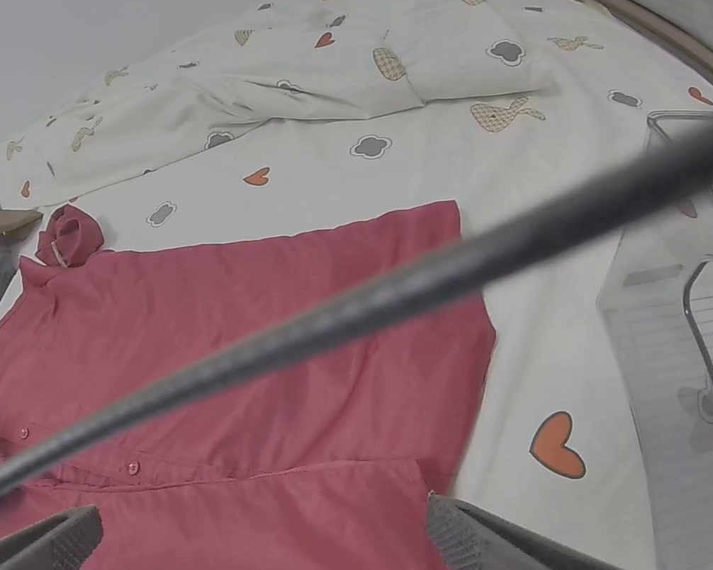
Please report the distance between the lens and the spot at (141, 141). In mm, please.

approximately 527mm

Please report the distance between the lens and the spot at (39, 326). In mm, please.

approximately 363mm

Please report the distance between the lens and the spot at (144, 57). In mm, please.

approximately 822mm

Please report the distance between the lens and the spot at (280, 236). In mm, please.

approximately 356mm

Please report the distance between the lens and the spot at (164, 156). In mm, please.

approximately 524mm

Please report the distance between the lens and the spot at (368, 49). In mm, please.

approximately 436mm

